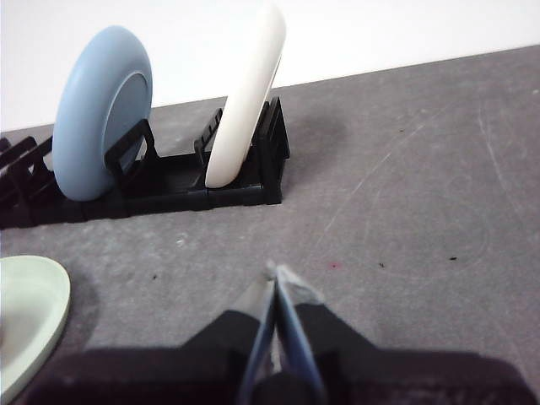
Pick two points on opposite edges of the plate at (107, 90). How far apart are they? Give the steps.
Actual span ≈ 17.6 cm
Edges: (60, 189), (137, 39)
Apparent span = √((137 - 60)² + (189 - 39)²) = 169 px
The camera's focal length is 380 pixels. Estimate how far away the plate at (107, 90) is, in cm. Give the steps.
Distance from the camera = focal length × actual span / apparent span = 380 × 17.6 / 169 = 39.6 cm
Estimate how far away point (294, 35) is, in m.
0.697
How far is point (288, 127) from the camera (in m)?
0.569
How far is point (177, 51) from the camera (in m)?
0.730
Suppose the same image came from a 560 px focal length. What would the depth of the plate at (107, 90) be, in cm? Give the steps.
Distance from the camera = focal length × actual span / apparent span = 560 × 17.6 / 169 = 58.3 cm
